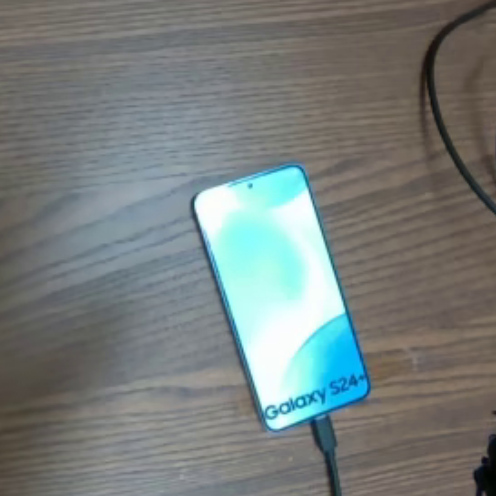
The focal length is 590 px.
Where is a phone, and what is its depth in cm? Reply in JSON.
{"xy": [258, 220], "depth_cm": 36.9}
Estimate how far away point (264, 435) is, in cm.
37.7
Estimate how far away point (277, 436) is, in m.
0.379
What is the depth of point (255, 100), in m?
0.379
